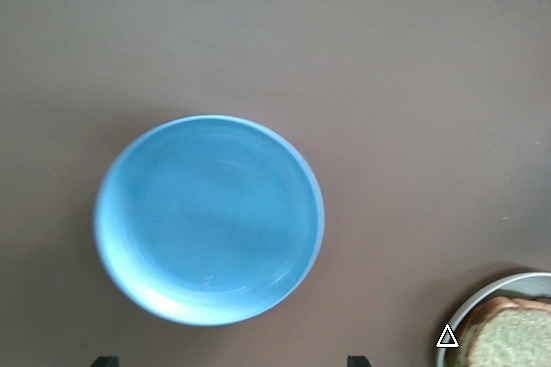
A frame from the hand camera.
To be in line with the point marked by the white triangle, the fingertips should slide 23 cm right.
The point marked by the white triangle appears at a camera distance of 44 cm.
